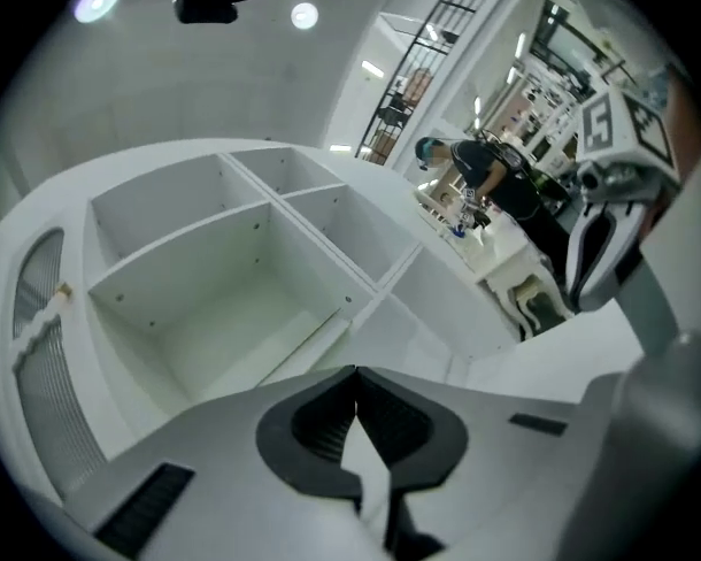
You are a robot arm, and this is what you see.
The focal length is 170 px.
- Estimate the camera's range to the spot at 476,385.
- 49.3 cm
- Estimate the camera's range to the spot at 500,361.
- 47.8 cm
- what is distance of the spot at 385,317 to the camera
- 61.5 cm
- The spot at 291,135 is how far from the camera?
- 333.5 cm
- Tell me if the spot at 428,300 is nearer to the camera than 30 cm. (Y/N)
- N
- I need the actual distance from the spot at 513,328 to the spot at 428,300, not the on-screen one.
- 107.4 cm
